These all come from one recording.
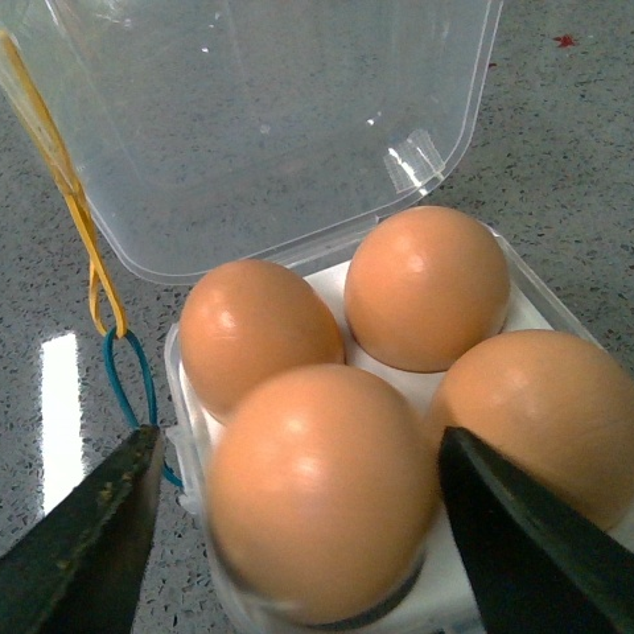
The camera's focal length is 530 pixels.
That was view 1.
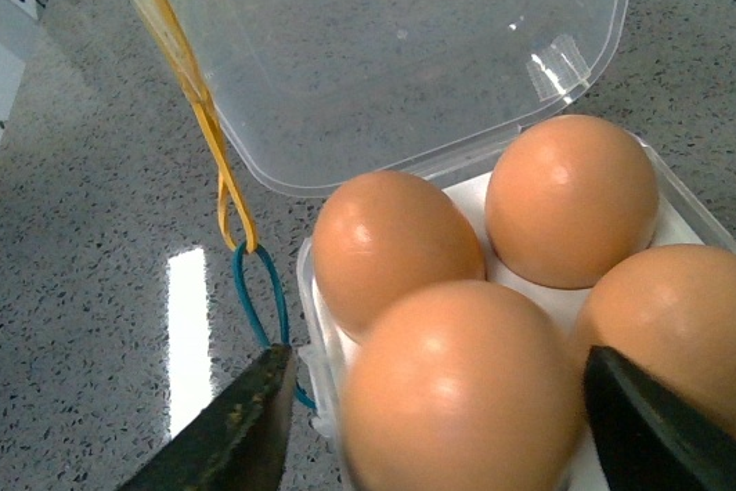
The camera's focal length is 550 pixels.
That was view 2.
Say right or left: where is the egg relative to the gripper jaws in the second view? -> Right.
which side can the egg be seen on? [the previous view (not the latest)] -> Right.
